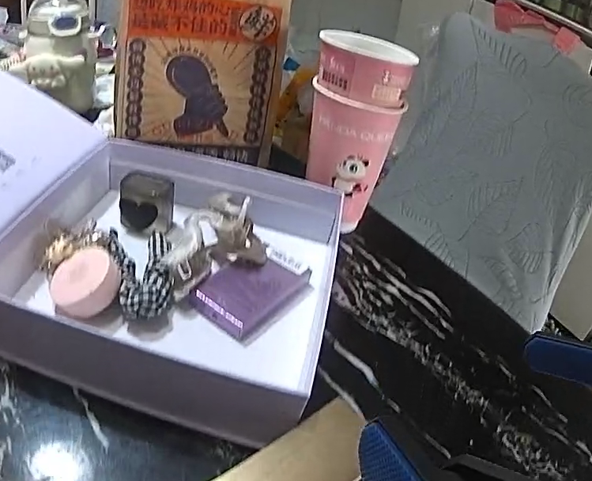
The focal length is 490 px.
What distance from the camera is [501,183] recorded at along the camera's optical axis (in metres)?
0.88

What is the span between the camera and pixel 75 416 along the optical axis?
251 mm

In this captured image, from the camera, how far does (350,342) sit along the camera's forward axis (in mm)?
356

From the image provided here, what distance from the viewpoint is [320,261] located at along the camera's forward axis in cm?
42.3

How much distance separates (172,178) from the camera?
16.91 inches

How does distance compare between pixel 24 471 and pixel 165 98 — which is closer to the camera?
pixel 24 471

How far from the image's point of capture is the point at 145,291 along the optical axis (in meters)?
0.30

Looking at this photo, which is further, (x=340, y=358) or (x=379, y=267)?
(x=379, y=267)

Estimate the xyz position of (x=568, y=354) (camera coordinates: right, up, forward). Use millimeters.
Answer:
(131, -47, 197)

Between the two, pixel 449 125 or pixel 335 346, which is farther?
pixel 449 125

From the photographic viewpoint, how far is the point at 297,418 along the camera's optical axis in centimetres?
24.8

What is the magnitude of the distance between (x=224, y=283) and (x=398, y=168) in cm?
71.7

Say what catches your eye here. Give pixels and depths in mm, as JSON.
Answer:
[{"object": "pink round case", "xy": [84, 285], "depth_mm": 295}, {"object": "purple card pack", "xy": [250, 301], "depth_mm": 340}]

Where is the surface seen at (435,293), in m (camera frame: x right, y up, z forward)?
(0.130, -0.045, 0.430)

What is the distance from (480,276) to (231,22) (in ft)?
2.25

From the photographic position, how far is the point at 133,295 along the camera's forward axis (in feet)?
0.99

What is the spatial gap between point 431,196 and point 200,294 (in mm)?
714

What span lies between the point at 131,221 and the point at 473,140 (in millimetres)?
737
